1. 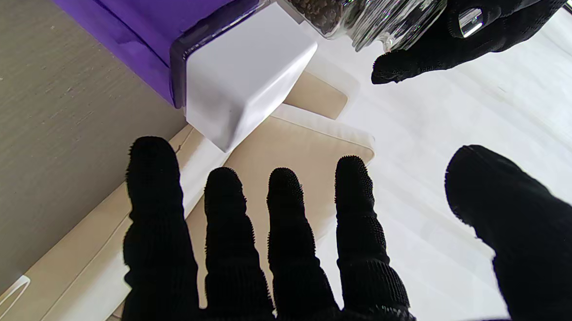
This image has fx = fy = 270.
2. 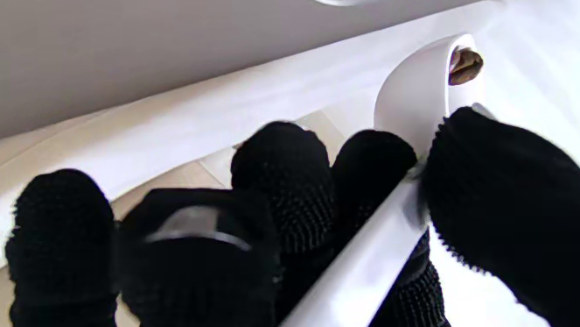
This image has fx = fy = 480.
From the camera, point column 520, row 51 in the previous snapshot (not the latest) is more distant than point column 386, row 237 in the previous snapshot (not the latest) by 17.8 cm.
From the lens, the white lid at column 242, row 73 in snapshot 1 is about 10.8 cm away.
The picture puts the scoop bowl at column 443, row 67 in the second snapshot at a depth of 12.2 cm.
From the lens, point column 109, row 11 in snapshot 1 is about 10.8 cm away.
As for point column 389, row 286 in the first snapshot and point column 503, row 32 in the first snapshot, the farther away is point column 503, row 32 in the first snapshot.
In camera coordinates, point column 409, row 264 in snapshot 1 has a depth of 43.6 cm.
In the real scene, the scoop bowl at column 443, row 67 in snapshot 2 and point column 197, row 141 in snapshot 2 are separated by 29.8 cm, point to point.
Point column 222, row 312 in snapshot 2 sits 6.8 cm from the camera.
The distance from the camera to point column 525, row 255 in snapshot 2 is 6.9 cm.
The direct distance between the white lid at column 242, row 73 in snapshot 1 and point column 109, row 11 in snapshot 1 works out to 6.0 cm.
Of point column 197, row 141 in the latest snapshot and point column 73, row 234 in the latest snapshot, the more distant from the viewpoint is point column 197, row 141 in the latest snapshot.
